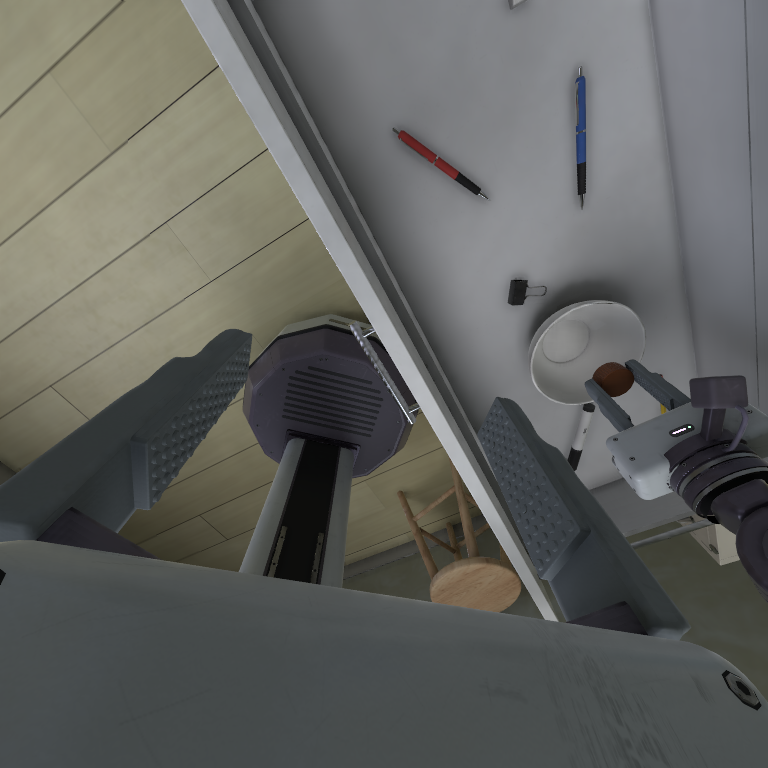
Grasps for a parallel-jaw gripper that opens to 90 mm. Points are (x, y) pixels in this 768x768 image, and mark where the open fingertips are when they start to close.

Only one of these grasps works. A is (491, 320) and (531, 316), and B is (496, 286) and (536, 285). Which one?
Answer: B

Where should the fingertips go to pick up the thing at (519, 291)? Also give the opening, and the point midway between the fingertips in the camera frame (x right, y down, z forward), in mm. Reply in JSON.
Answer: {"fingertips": [[502, 291], [529, 290]], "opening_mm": 39, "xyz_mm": [184, -129, 474]}

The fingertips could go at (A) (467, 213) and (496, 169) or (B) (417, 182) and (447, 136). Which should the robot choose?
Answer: B

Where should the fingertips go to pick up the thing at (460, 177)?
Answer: [[435, 180], [451, 151]]

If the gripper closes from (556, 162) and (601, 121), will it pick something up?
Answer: Yes

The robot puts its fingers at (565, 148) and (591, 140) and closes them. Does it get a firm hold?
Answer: Yes

